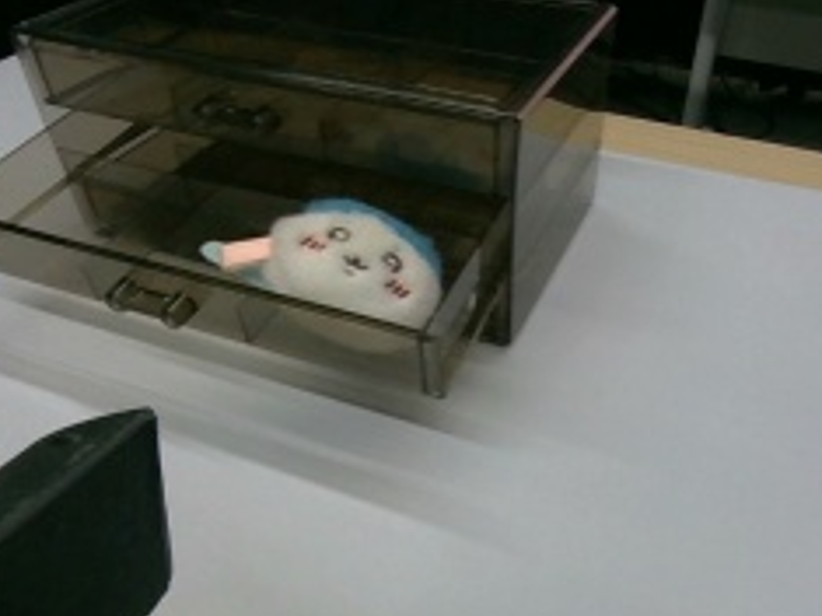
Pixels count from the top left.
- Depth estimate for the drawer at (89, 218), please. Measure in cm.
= 35.4
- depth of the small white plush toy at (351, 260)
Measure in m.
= 0.258
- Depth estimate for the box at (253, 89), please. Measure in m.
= 0.292
